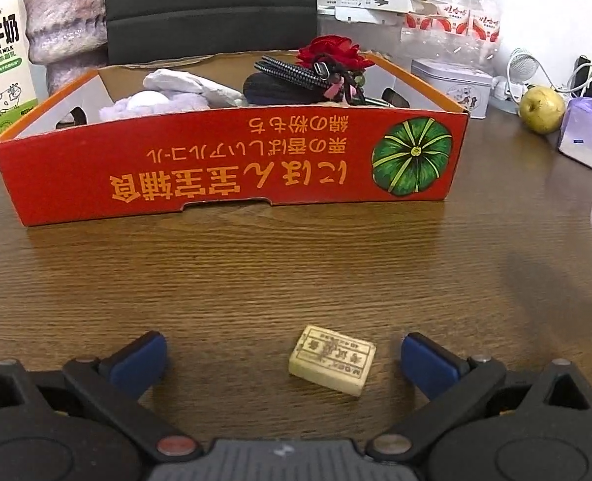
From the look of it, the milk carton seen at column 0, row 55 is 0.297 metres from the camera.
Along the camera's viewing axis, the red cardboard box seen at column 233, row 165 is 0.220 metres out.
From the viewpoint of this photo, the yellow-green fruit seen at column 542, row 109 is 0.395 metres away.
